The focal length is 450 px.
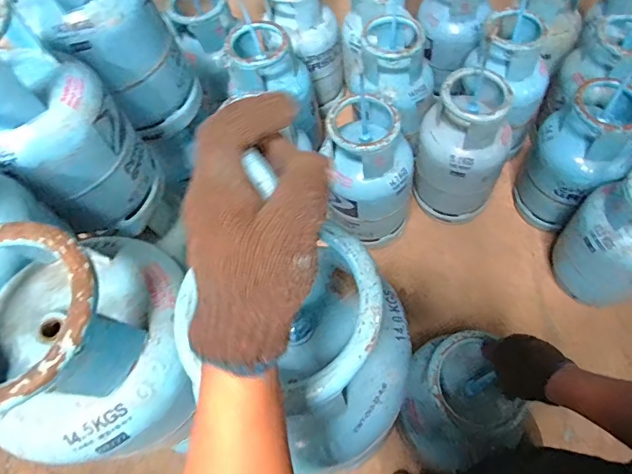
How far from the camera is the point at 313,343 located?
583 mm

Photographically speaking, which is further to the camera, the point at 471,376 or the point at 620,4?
the point at 620,4

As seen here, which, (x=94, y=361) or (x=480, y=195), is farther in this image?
(x=480, y=195)

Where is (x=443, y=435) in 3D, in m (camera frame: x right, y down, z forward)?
(0.290, 0.441, 1.032)

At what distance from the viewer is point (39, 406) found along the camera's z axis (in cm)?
63.1

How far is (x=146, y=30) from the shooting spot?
3.589ft

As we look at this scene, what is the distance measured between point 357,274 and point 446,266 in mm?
1223

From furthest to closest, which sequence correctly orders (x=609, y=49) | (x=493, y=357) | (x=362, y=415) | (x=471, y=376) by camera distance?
(x=609, y=49)
(x=471, y=376)
(x=493, y=357)
(x=362, y=415)

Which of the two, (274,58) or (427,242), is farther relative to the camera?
(427,242)

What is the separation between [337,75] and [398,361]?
1475 millimetres

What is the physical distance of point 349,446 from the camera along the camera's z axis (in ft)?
1.856

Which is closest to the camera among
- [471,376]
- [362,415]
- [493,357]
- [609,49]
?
[362,415]

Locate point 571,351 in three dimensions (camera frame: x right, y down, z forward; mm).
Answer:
(877, 393, 1490)

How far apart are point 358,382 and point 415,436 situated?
59.6cm

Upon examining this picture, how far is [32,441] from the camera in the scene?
0.638 metres

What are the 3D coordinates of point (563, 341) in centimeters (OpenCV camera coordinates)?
(85.8, 36.2, 150.3)

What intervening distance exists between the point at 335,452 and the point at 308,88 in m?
1.285

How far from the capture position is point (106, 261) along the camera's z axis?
687 mm

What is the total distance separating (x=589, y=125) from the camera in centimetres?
119.3

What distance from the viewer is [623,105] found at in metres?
1.248

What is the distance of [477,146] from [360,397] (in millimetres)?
956

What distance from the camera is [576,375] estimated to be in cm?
55.6

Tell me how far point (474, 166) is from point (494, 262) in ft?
1.496
